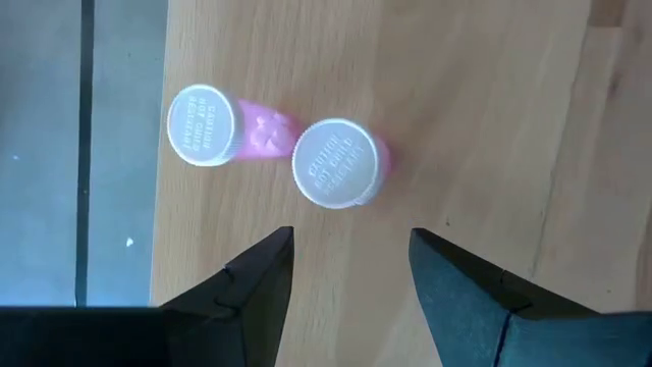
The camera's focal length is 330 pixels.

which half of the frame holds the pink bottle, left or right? Left.
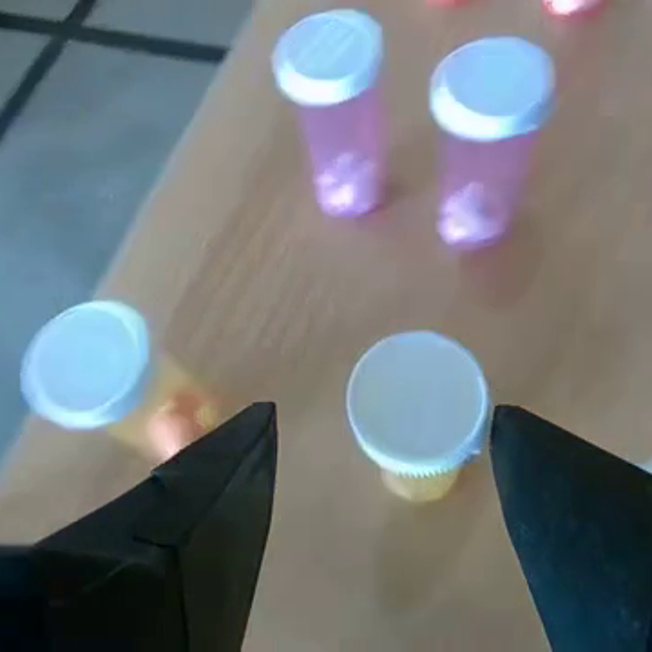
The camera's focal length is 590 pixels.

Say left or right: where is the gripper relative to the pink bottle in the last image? Left.
